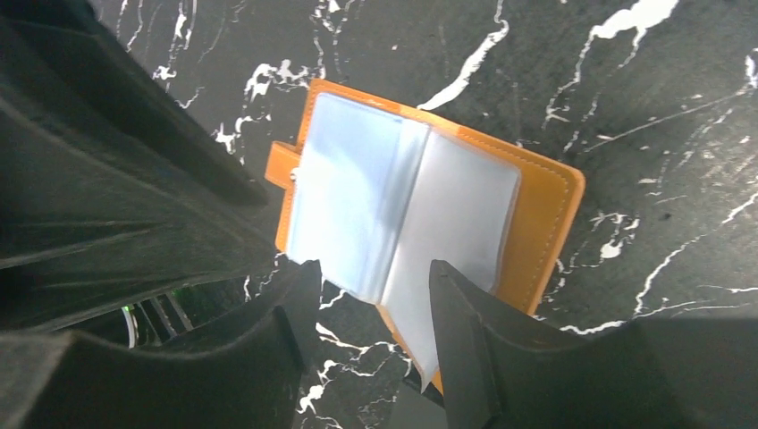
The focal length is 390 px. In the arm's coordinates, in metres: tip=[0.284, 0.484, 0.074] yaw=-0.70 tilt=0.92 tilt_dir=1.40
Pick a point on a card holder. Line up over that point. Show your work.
Card holder: at (408, 188)
Spot straight below the gripper: (413, 253)
Offset right in the picture ~ -0.005 m
Offset up in the picture ~ 0.029 m
Picture right, in the arm's axes = (cos(yaw), sin(yaw)) = (cos(-0.70), sin(-0.70)) = (0.765, -0.644)
Picture up, in the arm's axes = (-sin(yaw), cos(yaw)) = (0.644, 0.765)
Move = offset right * picture right + offset up * picture up = -0.005 * (0.765, -0.644) + 0.029 * (0.644, 0.765) = (0.015, 0.025) m
New position = tip + move = (0.284, 0.484) + (0.015, 0.025) = (0.299, 0.509) m
Distance to move = sqrt(0.015**2 + 0.025**2) = 0.029 m
Lined up already (within 0.02 m)? 0.029 >= 0.02, so no
